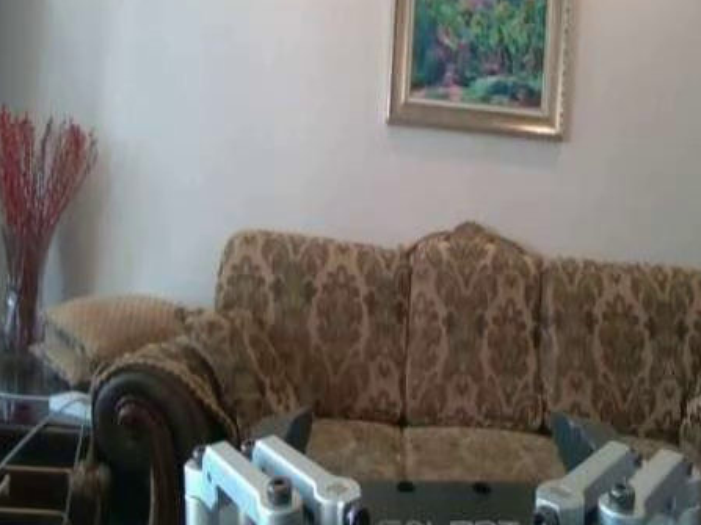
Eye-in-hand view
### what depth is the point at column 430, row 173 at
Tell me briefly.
Approximately 226 cm.

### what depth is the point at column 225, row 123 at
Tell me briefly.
Approximately 231 cm.

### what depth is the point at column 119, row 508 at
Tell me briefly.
Approximately 149 cm.

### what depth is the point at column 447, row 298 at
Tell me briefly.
Approximately 196 cm.

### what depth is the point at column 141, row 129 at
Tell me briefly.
Approximately 234 cm.

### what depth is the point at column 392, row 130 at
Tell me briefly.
Approximately 226 cm.

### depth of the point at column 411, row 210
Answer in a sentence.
Its depth is about 226 cm.

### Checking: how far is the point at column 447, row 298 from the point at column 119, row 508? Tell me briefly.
119 cm

